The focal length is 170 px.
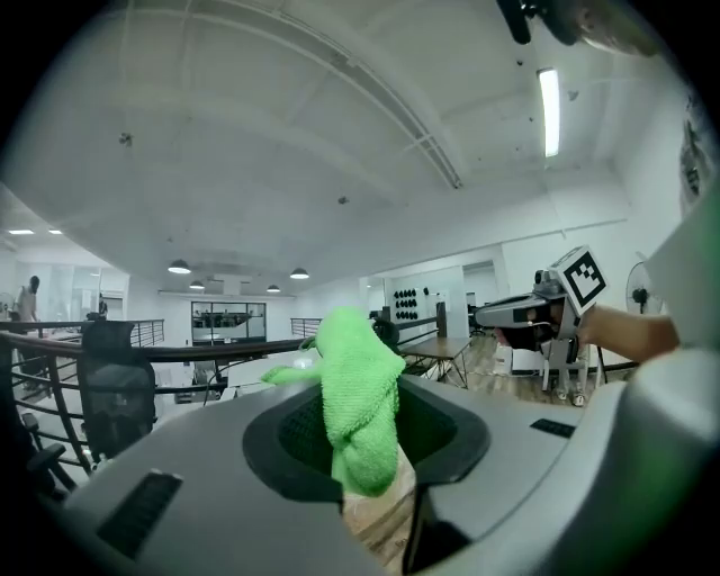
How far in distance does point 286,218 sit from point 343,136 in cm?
256.1

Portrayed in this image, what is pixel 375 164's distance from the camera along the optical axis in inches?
101.41

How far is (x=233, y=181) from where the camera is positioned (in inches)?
97.48

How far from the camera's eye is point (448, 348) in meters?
1.752

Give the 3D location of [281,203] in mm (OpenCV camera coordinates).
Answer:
(-1776, -1920, 3356)

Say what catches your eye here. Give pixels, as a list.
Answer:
- cloth (358, 406)

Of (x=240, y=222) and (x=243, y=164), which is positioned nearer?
(x=243, y=164)

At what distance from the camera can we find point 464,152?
207.5 centimetres

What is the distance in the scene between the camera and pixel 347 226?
4602 millimetres

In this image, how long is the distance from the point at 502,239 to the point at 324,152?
322.4cm

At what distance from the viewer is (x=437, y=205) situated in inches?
122.21

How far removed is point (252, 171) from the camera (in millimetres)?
2385

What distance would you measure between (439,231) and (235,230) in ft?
16.607

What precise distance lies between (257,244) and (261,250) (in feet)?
1.181

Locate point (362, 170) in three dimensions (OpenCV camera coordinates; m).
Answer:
(0.022, -2.115, 2.670)

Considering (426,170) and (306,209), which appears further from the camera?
(306,209)

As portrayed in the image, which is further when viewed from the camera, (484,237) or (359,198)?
(359,198)

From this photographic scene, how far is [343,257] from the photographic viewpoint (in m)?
4.852
